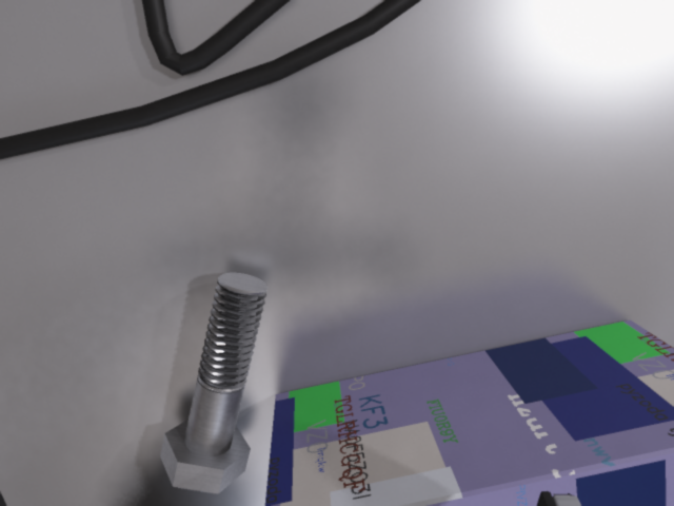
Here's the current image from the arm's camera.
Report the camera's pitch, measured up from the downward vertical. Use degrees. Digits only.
16
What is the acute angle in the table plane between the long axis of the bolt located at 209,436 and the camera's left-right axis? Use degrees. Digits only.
75
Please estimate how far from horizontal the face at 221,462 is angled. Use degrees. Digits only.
90
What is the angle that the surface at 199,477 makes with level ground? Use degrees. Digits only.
0
